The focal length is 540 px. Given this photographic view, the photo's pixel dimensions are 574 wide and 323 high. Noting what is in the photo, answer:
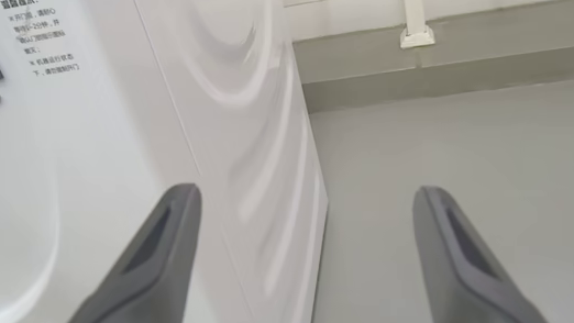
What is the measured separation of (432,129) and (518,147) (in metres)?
0.16

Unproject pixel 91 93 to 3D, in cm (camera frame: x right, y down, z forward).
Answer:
(-11.3, -3.9, 31.3)

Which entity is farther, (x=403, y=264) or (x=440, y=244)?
(x=403, y=264)

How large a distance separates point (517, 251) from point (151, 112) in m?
0.56

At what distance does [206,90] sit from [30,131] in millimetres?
131

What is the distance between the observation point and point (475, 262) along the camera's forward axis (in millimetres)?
91

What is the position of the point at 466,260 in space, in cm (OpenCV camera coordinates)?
(3.0, 1.7, 9.1)

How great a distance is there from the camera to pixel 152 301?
0.263 ft

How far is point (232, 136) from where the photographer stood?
0.47 m

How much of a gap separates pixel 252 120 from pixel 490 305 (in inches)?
18.15

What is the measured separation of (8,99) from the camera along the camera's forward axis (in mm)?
347

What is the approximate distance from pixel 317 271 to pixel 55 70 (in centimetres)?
51.8

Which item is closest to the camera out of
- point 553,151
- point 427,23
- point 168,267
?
point 168,267

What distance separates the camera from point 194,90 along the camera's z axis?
15.78 inches

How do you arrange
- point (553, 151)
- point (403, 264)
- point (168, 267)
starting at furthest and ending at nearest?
point (553, 151), point (403, 264), point (168, 267)

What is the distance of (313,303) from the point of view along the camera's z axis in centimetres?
70.4

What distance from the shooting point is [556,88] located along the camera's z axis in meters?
1.03

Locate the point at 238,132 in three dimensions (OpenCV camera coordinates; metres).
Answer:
(-0.045, -0.026, 0.483)

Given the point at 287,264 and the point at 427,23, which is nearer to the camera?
the point at 287,264

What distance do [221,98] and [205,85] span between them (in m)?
0.03

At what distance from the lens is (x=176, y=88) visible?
0.37 m

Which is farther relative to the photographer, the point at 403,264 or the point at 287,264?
the point at 403,264

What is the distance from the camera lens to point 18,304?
0.45 meters
